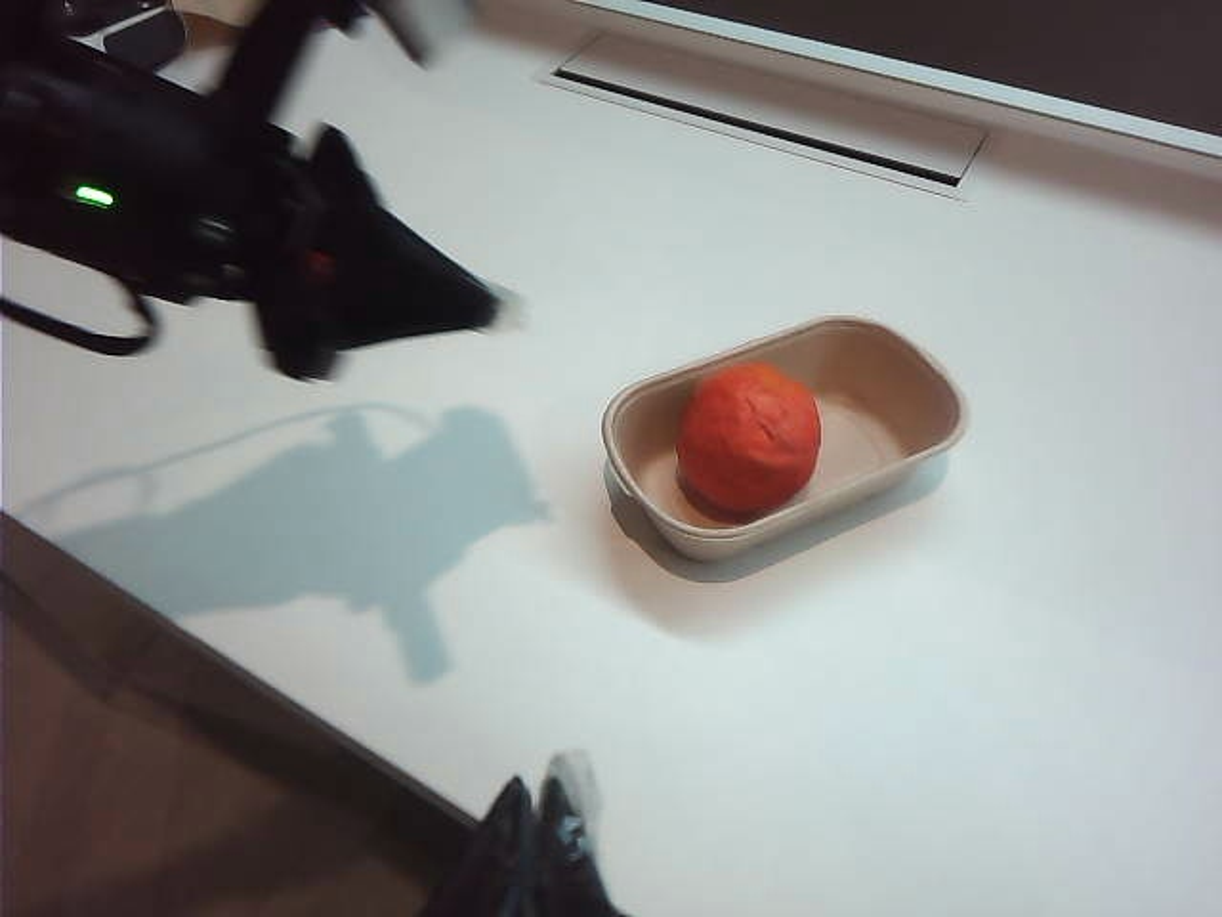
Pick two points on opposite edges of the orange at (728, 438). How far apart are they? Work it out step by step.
Real span ~ 7.2 cm
Edge pixels: (678, 438), (820, 438)
Apparent span = 820 - 678 = 142 px
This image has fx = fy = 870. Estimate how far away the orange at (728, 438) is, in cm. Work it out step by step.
Depth = focal length * real span / apparent span = 870 * 7.2 / 142 = 44.1 cm
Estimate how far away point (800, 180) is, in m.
0.676
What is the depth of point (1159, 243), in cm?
61.7
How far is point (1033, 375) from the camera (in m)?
0.536
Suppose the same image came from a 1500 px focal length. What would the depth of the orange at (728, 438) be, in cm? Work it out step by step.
Depth = focal length * real span / apparent span = 1500 * 7.2 / 142 = 76.1 cm
